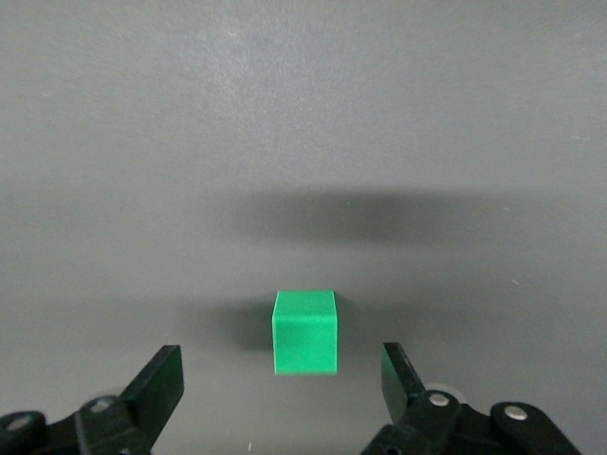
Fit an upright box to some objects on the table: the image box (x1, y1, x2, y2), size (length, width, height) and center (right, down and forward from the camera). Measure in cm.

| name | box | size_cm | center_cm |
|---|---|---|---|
| green cube | [272, 290, 338, 374] | [3.5, 3.3, 3.5] | [0.1, 5.7, 21.0] |

